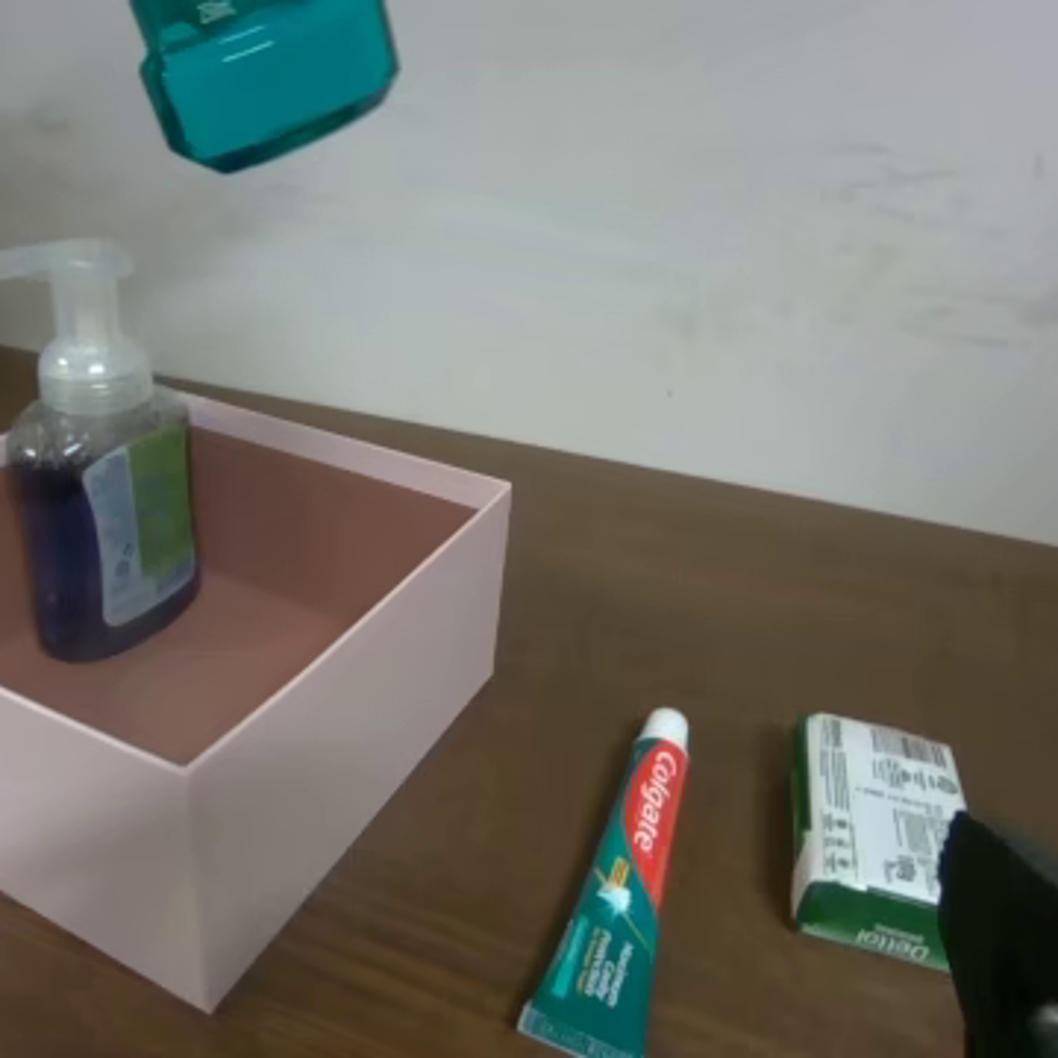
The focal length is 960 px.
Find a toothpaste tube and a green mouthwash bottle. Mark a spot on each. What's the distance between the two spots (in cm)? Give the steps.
Toothpaste tube: at (583, 1015), depth ≈ 26.2 cm
Green mouthwash bottle: at (263, 69), depth ≈ 25.8 cm
Gap across the image ≈ 27.4 cm
Depth gap = 26.2 − 25.8 = 0.4 cm
Distance = √(gap across the image² + depth gap²) = √(27.4² + 0.4²) = 27.4 cm
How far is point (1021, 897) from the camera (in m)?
0.081
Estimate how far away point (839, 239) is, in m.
0.533
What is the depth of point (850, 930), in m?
0.296
